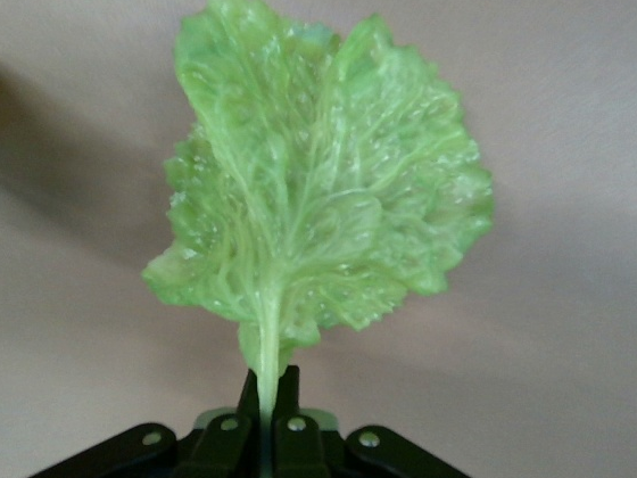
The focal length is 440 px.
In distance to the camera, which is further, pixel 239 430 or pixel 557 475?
pixel 557 475

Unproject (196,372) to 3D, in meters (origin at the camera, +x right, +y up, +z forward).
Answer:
(-0.056, -0.061, 0.200)

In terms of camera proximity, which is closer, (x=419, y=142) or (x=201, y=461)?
(x=201, y=461)

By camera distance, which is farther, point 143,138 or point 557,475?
point 557,475

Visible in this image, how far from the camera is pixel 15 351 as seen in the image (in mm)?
204

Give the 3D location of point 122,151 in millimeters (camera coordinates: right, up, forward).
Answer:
(-78, 35, 172)

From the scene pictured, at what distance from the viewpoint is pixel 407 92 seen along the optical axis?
0.137 m

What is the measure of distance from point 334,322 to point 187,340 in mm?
79

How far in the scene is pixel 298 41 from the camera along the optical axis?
0.443 ft

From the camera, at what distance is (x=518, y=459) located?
20.3 cm

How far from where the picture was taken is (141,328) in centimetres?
19.6

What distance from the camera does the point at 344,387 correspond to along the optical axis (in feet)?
0.648

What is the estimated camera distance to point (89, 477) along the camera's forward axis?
96mm

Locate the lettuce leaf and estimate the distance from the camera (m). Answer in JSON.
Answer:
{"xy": [320, 220], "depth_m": 0.136}

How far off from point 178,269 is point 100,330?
0.077 metres

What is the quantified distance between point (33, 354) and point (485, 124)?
0.731ft

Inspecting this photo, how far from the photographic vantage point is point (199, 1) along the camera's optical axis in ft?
0.505

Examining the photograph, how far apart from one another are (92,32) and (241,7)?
0.067m
